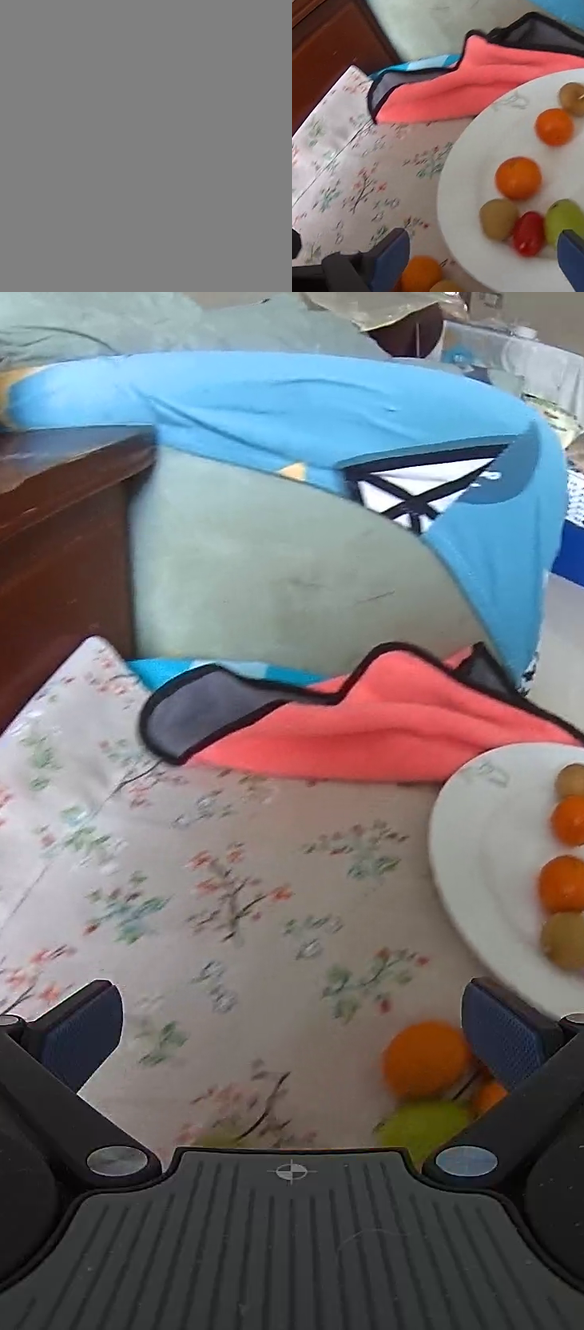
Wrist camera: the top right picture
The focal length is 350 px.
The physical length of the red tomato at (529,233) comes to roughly 29mm.
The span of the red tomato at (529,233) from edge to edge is 20mm.
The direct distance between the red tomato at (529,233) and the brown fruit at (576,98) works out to 115mm.
